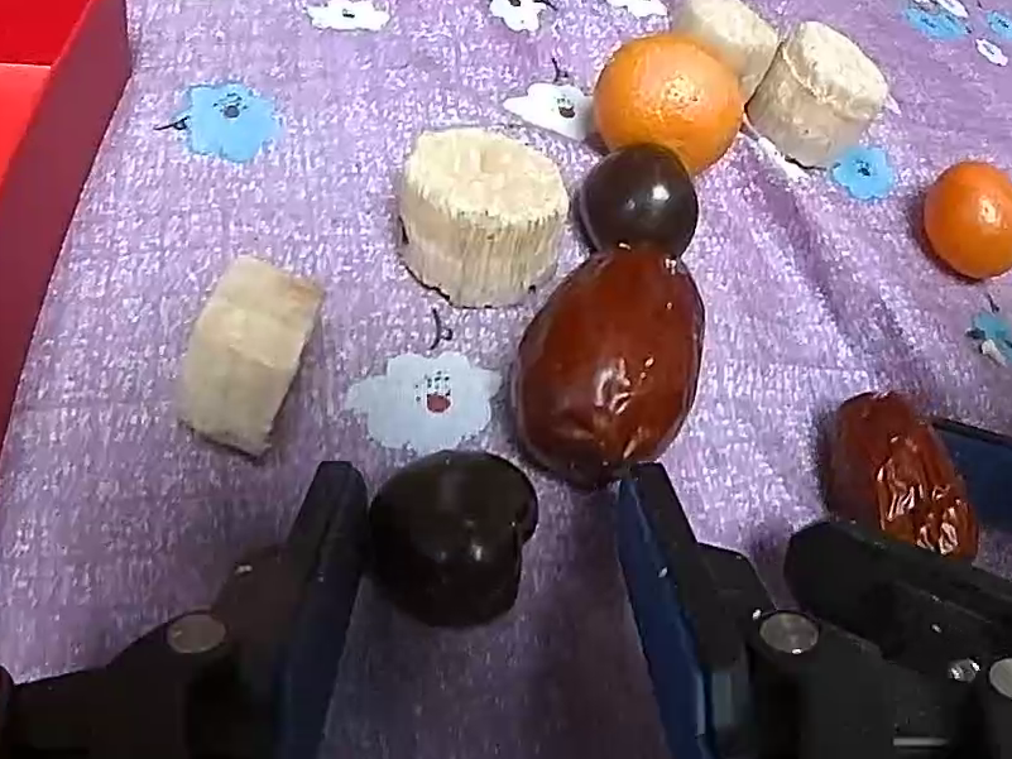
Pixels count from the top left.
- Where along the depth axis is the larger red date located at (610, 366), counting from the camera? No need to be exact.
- 12 cm.
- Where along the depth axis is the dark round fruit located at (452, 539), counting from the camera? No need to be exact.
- 11 cm.
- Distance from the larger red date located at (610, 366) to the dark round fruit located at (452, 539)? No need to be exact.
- 4 cm.
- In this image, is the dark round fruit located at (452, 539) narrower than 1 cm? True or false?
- False.
